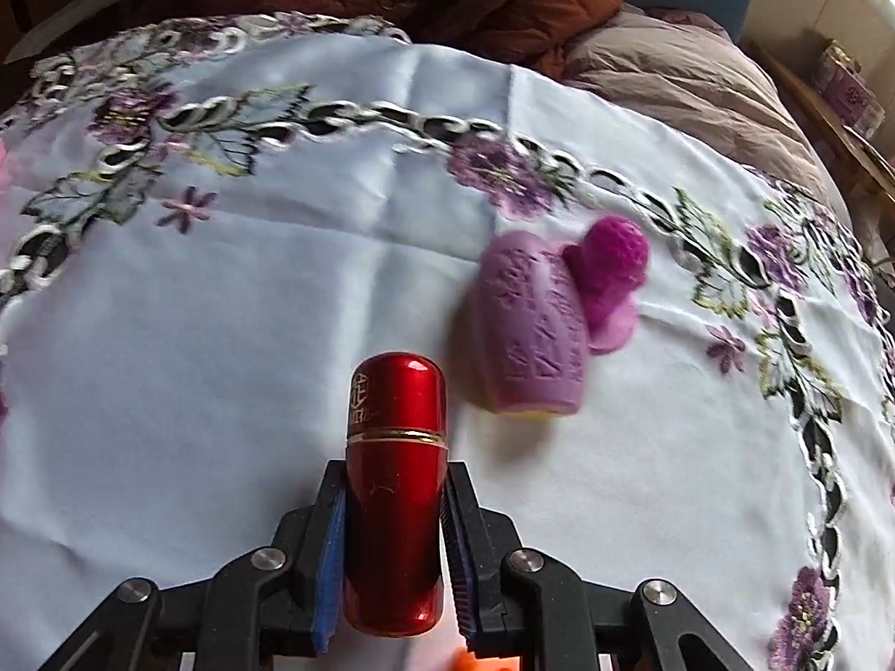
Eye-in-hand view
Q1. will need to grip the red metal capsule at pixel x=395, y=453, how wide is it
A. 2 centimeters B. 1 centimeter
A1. A. 2 centimeters

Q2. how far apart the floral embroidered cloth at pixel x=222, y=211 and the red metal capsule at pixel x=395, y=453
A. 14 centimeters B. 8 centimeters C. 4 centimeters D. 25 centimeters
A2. A. 14 centimeters

